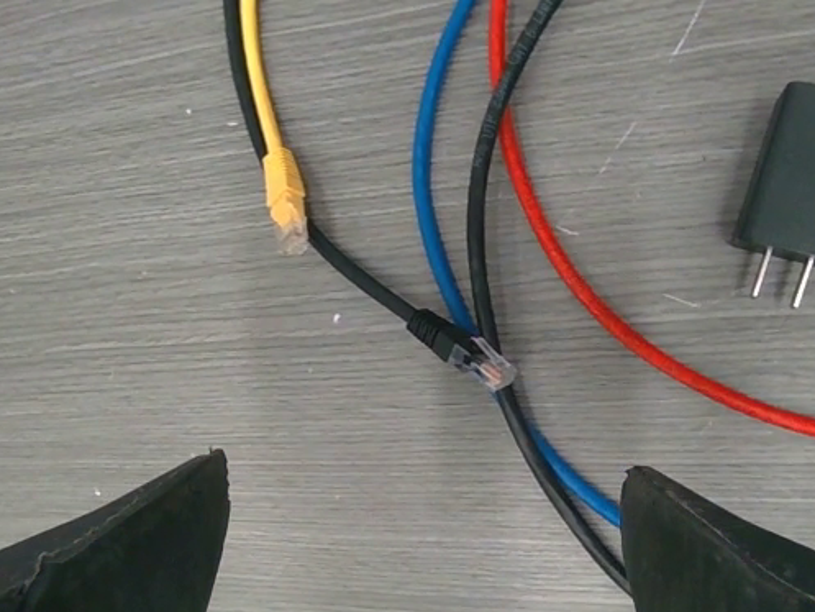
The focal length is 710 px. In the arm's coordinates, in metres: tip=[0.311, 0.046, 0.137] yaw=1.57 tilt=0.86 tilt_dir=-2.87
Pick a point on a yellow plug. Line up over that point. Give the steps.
Yellow plug: at (279, 163)
Where the gripper would land: (514, 423)
Gap right in the picture ≈ -0.090 m
Gap up in the picture ≈ 0.097 m
Picture right, in the arm's axes = (cos(yaw), sin(yaw)) = (cos(1.57), sin(1.57)) = (0.001, 1.000)
Picture up, in the arm's axes = (-sin(yaw), cos(yaw)) = (-1.000, 0.001)
Move = gap right · picture right + gap up · picture up = -0.090 · (0.001, 1.000) + 0.097 · (-1.000, 0.001) = (-0.097, -0.090) m
Target = tip + move = (0.311, 0.046) + (-0.097, -0.090) = (0.214, -0.044) m
Distance to move = √((-0.097)² + (-0.090)²) = 0.132 m
Lined up before moving (within 0.02 m)? 0.132 ≥ 0.02, so no
